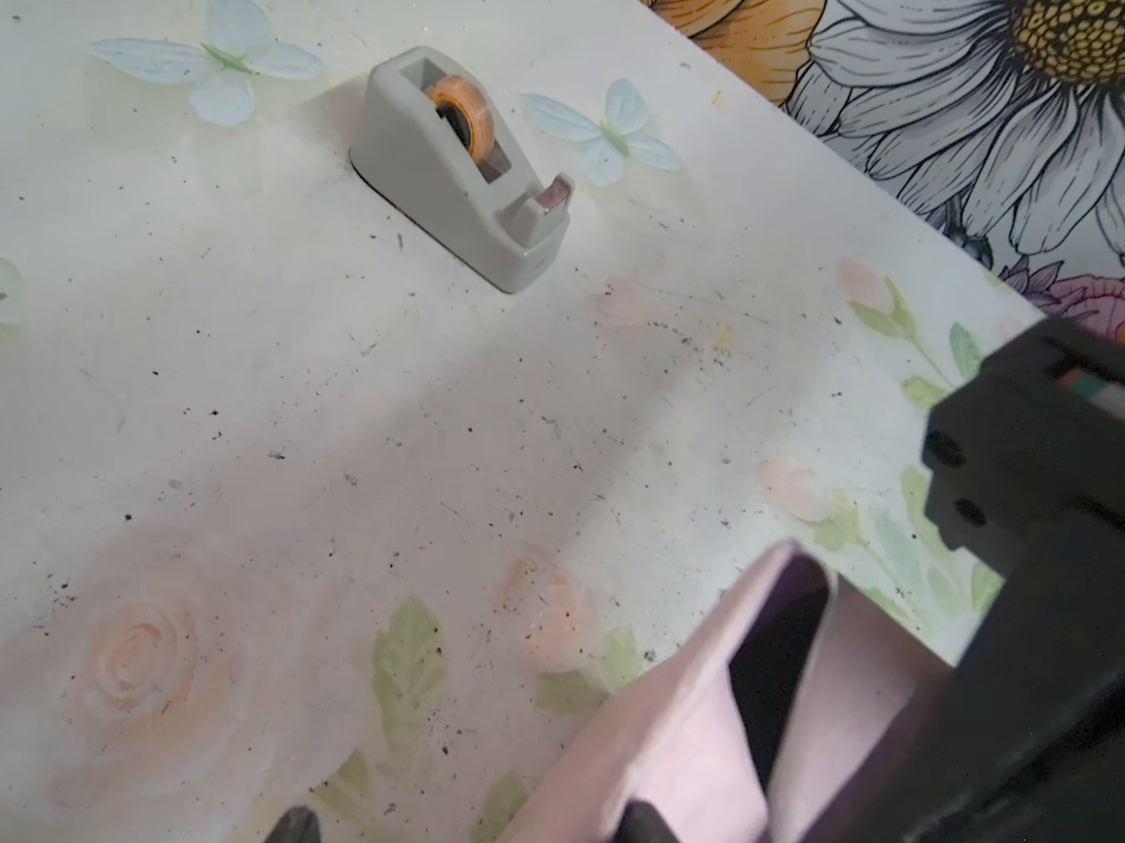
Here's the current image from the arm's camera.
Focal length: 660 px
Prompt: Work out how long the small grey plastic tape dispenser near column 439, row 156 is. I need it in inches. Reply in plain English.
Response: The maximum extent of the small grey plastic tape dispenser near column 439, row 156 is roughly 4.7 inches.

